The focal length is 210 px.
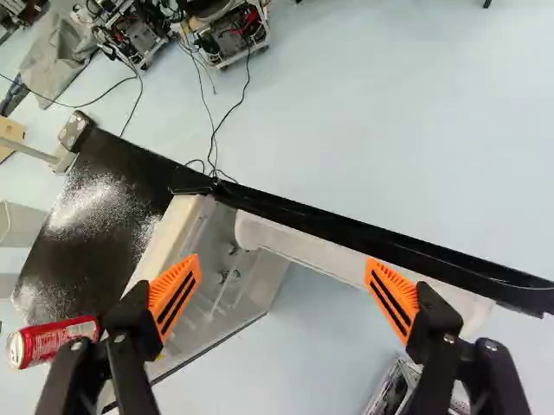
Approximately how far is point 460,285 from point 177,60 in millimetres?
2364

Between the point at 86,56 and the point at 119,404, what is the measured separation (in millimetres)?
3496

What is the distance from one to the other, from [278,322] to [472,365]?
107.2cm

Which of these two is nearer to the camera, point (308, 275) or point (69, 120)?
point (308, 275)

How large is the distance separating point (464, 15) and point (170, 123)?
202.6cm

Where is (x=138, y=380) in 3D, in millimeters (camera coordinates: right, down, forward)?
(-61, 69, 84)

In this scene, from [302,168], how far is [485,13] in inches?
52.22

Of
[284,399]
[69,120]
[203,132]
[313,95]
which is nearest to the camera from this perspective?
[284,399]

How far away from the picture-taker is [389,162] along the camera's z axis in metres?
1.066

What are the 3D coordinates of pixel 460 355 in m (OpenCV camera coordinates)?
(0.084, 0.067, 0.098)

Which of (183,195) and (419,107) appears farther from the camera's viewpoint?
(419,107)

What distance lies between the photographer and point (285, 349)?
3.331 feet

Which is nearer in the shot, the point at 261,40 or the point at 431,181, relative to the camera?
the point at 431,181

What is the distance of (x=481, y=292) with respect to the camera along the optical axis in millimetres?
223

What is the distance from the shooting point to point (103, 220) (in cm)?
41.5

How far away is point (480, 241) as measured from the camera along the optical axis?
882 mm

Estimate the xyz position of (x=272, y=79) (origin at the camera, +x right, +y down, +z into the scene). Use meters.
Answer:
(-0.092, -0.934, 1.411)

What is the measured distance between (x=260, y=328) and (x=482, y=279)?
1053mm

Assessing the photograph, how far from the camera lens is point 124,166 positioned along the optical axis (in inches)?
16.84

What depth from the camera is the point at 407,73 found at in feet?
3.739

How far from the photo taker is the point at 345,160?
1137 millimetres

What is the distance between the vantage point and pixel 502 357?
92mm

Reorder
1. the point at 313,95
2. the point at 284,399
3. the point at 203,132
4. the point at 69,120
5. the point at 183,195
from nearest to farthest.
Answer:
the point at 183,195 → the point at 284,399 → the point at 313,95 → the point at 203,132 → the point at 69,120
